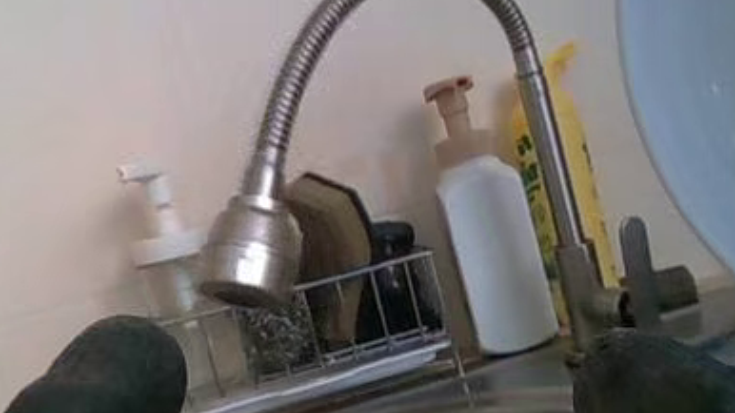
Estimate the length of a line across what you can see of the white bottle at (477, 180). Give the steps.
Real size ≈ 18.6 cm
Endpoints: (450, 78), (523, 348)
Size in pixels = √((523 - 450)² + (348 - 78)²) = 280 px
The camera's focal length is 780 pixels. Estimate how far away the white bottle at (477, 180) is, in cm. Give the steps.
Depth = focal length · real size / size in pixels = 780 · 18.6 / 280 = 51.8 cm
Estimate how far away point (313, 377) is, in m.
0.50
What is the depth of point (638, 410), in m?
0.09
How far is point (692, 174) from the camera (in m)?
0.21
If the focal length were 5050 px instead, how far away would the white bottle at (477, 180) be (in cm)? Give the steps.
Depth = focal length · real size / size in pixels = 5050 · 18.6 / 280 = 335.5 cm
